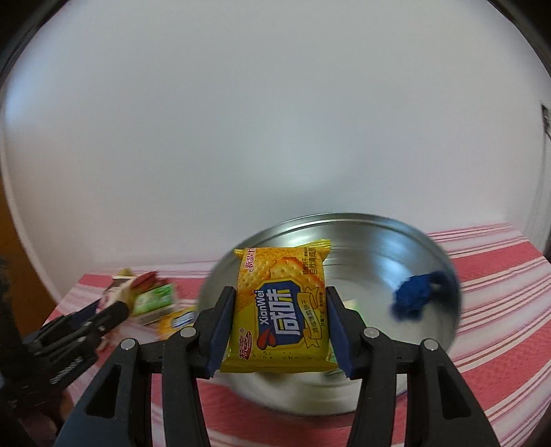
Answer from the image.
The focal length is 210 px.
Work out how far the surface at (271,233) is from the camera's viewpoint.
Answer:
~28.7 cm
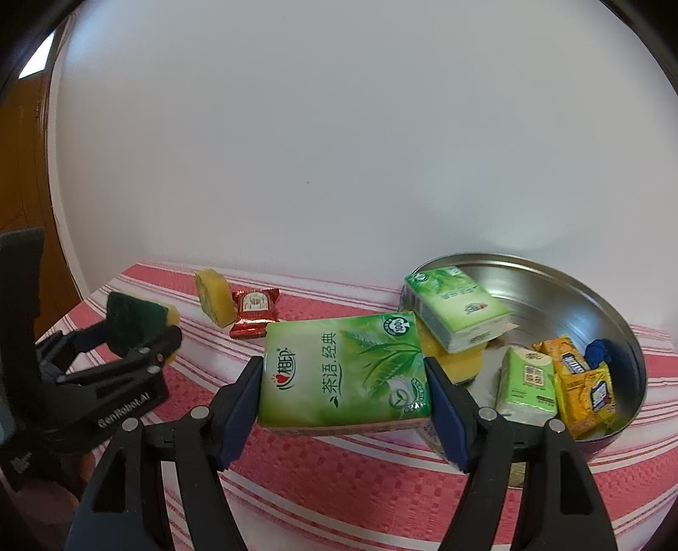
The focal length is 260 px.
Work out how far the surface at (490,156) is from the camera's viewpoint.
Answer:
~23.9 cm
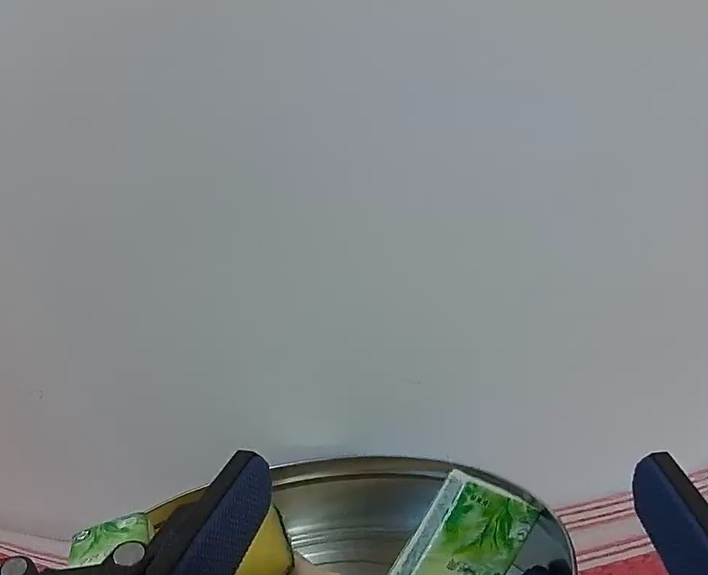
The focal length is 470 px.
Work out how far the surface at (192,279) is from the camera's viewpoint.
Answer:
~35.5 cm
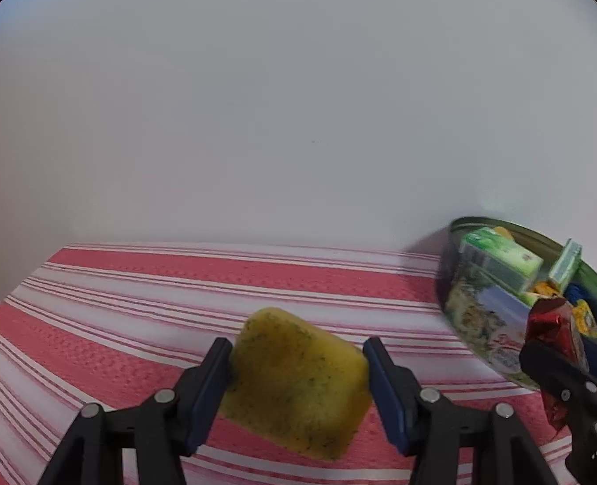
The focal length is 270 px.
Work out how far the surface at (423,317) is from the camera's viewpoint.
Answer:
~25.2 cm
